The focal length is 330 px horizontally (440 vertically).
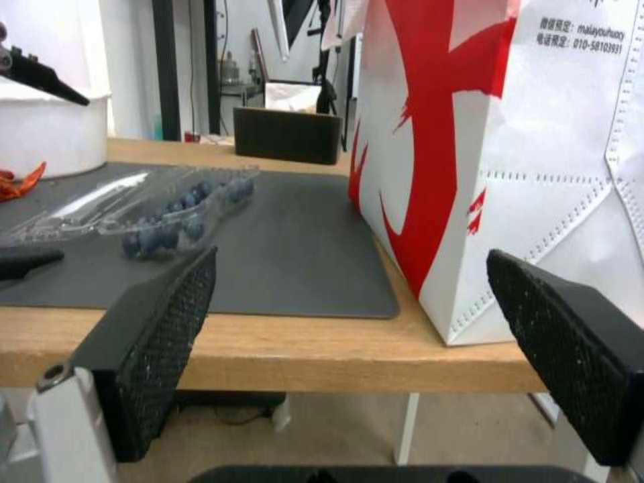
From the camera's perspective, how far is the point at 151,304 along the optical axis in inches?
3.29

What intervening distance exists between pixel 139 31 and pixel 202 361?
94.8cm

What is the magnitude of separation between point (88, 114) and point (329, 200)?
0.389 m

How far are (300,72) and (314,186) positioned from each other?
2245 millimetres

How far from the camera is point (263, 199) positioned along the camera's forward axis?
46.8cm

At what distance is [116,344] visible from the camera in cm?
7.2

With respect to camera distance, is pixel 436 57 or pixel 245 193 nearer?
pixel 436 57

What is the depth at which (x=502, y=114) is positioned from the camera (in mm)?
175

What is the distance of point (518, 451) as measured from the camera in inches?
47.78

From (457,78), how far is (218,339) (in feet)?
0.645

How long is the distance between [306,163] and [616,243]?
0.555 meters

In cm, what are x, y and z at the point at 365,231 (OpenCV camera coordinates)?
(5.2, -1.2, 39.2)

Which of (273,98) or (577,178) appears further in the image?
(273,98)

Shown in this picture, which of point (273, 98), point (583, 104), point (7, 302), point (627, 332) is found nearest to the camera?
point (627, 332)

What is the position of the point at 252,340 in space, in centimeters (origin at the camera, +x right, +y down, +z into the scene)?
(-4.7, 4.8, 21.7)

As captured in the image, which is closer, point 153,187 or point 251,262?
point 251,262

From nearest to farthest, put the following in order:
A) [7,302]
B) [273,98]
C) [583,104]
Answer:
[583,104]
[7,302]
[273,98]

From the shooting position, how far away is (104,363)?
2.65 inches

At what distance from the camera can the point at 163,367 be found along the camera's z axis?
3.24 inches

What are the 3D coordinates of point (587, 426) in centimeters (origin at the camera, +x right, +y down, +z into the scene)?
(6.3, 3.2, 7.6)

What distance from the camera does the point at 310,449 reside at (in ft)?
3.736

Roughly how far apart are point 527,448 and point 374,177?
4.332 feet

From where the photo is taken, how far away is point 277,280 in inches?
11.24
